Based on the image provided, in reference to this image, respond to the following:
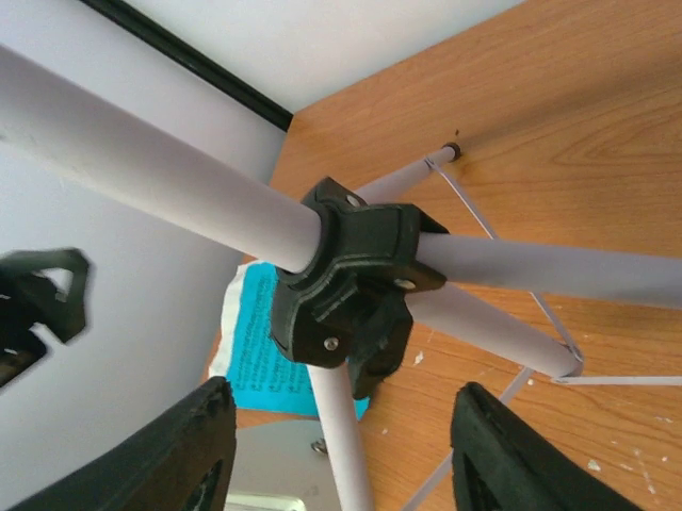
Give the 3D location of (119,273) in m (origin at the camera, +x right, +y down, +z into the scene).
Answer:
(-0.360, 0.032, 0.676)

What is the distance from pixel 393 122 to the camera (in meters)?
0.525

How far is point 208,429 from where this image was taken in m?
0.078

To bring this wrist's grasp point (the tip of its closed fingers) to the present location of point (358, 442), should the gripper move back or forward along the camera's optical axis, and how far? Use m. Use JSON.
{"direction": "forward", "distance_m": 0.059}

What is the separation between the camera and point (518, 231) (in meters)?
0.338

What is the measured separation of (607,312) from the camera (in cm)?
26.7

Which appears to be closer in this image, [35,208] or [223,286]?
[35,208]

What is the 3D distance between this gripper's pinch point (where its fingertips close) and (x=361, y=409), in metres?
0.316

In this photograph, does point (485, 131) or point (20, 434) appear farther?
point (20, 434)

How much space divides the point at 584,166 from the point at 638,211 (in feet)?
0.186

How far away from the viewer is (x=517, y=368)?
299 millimetres

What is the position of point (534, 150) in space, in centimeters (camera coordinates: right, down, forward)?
(16.5, -8.8, 35.4)

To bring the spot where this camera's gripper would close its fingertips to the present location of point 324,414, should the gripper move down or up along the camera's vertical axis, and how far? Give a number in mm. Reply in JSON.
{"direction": "down", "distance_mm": 24}

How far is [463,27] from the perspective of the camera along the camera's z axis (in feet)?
1.609

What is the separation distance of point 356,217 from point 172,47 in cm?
73.3

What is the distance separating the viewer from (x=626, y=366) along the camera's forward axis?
0.249 metres

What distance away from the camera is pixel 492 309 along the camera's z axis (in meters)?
0.174

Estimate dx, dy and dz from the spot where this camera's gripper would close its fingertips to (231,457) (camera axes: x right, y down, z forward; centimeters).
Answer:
(-2.6, 1.4, -0.2)

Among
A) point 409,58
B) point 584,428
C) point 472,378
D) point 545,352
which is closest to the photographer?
point 545,352

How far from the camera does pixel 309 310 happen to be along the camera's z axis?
11.9 centimetres

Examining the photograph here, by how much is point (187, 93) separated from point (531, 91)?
588 millimetres

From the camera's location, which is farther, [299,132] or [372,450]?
[299,132]

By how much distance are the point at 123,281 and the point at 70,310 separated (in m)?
0.474

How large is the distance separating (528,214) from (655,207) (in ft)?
0.285

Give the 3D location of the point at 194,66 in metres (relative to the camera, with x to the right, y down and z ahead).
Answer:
(-0.255, -0.326, 0.721)

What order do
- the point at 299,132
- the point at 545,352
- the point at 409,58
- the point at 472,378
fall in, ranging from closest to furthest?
the point at 545,352, the point at 472,378, the point at 409,58, the point at 299,132

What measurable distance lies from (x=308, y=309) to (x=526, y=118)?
0.337 m
